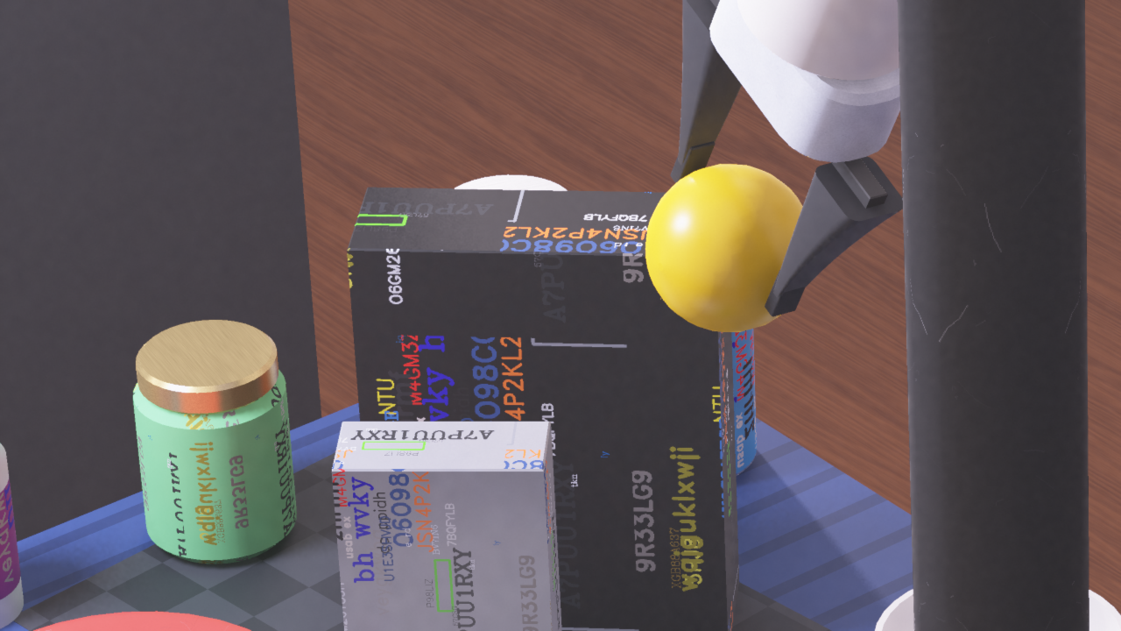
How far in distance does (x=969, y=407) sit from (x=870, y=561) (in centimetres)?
69.4

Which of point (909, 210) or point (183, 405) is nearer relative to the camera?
point (909, 210)

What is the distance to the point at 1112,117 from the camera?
4.604m

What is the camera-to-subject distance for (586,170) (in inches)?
179.48

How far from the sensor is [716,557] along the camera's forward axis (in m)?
2.138

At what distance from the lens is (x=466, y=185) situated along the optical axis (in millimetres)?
2329

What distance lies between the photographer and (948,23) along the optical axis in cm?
147.7

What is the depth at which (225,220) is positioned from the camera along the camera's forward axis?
2645mm

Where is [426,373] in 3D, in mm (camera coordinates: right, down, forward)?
(-59, 26, 2108)

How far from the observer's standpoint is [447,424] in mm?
1983

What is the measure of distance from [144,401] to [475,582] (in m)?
0.297

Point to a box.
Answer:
(573,361)

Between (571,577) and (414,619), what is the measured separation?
6.94 inches

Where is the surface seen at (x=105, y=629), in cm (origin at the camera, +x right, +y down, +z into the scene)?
(-20.6, 14.2, 217.4)

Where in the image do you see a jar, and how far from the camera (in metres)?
(214, 442), 2.207 metres

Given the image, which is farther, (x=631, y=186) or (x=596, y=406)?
(x=631, y=186)

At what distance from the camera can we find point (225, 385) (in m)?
2.199

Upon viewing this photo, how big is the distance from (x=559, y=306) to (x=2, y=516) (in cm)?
29.0

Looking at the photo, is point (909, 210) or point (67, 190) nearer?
point (909, 210)
